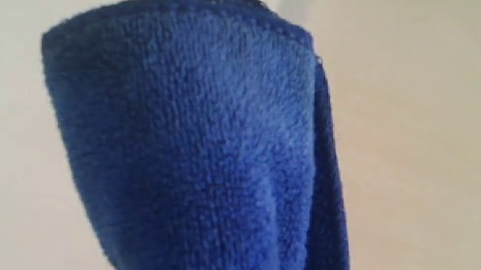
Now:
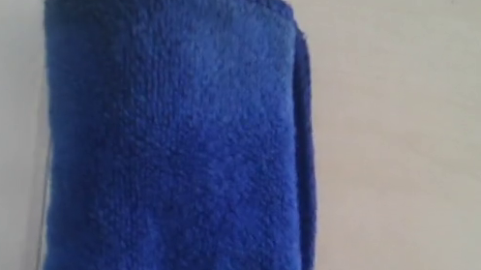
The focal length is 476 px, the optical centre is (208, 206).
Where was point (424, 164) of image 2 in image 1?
[470, 164]
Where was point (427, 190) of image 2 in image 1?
[469, 181]
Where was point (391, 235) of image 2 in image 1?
[439, 205]
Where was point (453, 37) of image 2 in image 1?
out of view
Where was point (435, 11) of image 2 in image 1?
out of view
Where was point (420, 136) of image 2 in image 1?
[471, 147]
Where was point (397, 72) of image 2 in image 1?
[465, 103]
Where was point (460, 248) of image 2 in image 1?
out of view
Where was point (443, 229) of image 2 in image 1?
[474, 208]
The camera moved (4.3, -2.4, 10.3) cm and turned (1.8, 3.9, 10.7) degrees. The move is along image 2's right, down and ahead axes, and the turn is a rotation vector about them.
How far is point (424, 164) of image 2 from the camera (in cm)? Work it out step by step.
In image 1: (470, 164)
Lens distortion: small
Without the rotation = (470, 164) rotated by (-1.8, -3.9, -10.7) degrees = (418, 137)
Shift in y = 137 - 164 = -27 px
Pixels from centre = 137 - 206 = -69 px
Depth = (focal length · move down - pixels from centre · move ahead) / shift = (476 · (-2.4) - (-69) · 10.3) / (-27) = (-1142.4 - (-710.7)) / (-27) = -431.7 / (-27) = 16.0 cm
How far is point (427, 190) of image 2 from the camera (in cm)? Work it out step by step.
In image 1: (469, 181)
Lens distortion: small
Without the rotation = (469, 181) rotated by (-1.8, -3.9, -10.7) degrees = (421, 153)
Shift in y = 153 - 190 = -37 px
Pixels from centre = 153 - 206 = -53 px
Depth = (focal length · move down - pixels from centre · move ahead) / shift = (476 · (-2.4) - (-53) · 10.3) / (-37) = (-1142.4 - (-545.9)) / (-37) = -596.5 / (-37) = 16.1 cm
